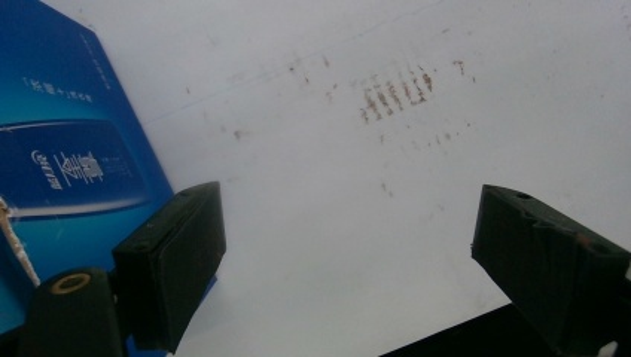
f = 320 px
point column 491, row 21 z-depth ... 29.5 cm.
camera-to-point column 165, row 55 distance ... 28.4 cm.
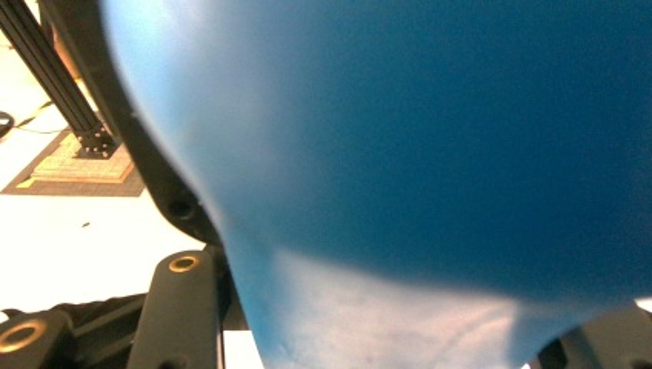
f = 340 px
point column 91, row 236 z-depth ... 121.2 cm.
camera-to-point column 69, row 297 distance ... 103.0 cm.
